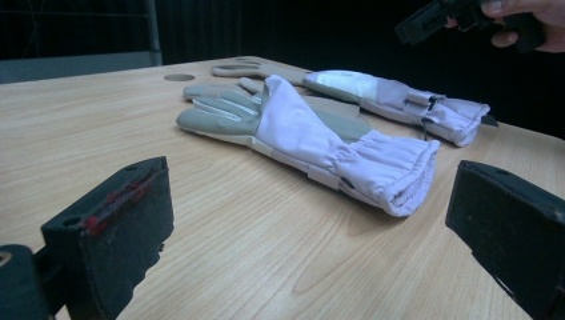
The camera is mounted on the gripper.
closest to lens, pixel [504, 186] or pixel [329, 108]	Pixel [504, 186]
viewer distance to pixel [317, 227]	7.6 in
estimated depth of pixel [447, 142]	13.3 in
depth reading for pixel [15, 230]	6.6 in
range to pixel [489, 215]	3.0 in
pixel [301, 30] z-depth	30.3 in
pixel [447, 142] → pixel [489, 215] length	11.7 in
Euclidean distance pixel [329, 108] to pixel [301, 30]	18.6 in
